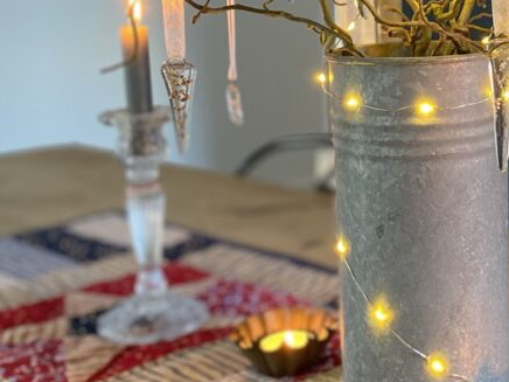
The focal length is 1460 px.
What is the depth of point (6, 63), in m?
1.312
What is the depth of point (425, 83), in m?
0.800
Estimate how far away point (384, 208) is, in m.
0.818
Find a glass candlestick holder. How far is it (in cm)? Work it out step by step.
Location: (147, 238)
Endpoints: (138, 115), (152, 341)
Size in pixels = sqrt((152 - 138)**2 + (341 - 115)**2) = 226 px
Actual size ~ 16.8 cm
Distance from the camera = focal length * actual size / size in pixels = 1460 * 16.8 / 226 = 108.5 cm
